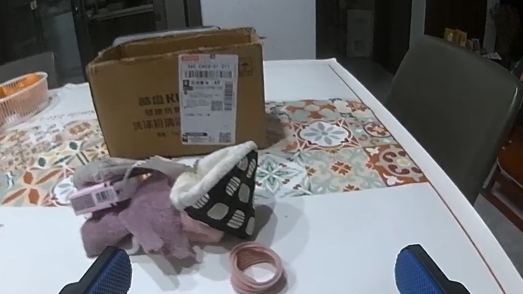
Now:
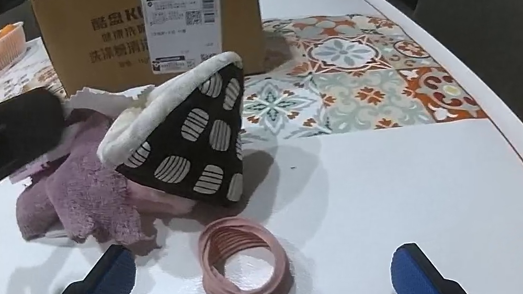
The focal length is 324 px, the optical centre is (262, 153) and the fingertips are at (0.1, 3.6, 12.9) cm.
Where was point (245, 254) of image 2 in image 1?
[255, 266]
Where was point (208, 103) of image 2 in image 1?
[240, 173]
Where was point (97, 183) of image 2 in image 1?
[162, 218]
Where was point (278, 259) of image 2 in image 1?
[278, 268]
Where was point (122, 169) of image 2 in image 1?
[189, 209]
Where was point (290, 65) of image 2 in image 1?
[283, 143]
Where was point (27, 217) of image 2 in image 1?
[96, 240]
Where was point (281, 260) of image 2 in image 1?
[279, 268]
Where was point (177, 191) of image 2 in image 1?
[216, 225]
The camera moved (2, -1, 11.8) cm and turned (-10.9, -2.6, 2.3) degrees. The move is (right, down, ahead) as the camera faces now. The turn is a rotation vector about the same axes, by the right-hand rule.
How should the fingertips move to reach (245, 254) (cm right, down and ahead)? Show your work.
In image 1: (255, 266)
Lens distortion: too large to triangulate
Estimated depth ≈ 17.8 cm
Right of the camera ≈ -1.0 cm
Down from the camera ≈ 5.8 cm
From the fingertips = (right, down, depth) − fingertips = (-1.0, 5.8, 17.8) − (0.1, 3.6, 12.9) = (-1.1, 2.2, 4.9) cm
Would closing now pinch that exact spot? no
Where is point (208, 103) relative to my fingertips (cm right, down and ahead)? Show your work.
In image 1: (240, 173)
Lens distortion: small
Corrected for the turn = (240, 173) rotated by (10.9, 2.6, -2.3) degrees = (254, 112)
Shift in x = 254 − 208 = 46 px
Pixels from centre = 254 − 262 = -8 px
Depth = (focal length × move right − pixels from centre × move ahead) ÷ shift = (324 × 2 − (-8) × 11.8) ÷ 46 = (648 − (-94.4)) ÷ 46 = 742.4 ÷ 46 = 16.1 cm
Right of the camera = (x − centre x) × depth ÷ focal length = (208 − 262) × 16.1 ÷ 324 = -2.7 cm
Down from the camera = (y − centre y) × depth ÷ focal length = (103 − 153) × 16.1 ÷ 324 = -2.5 cm
From the fingertips = (right, down, depth) − fingertips = (-2.7, -2.5, 16.1) − (0.1, 3.6, 12.9) = (-2.8, -6.1, 3.2) cm
Would closing now pinch that exact spot? no
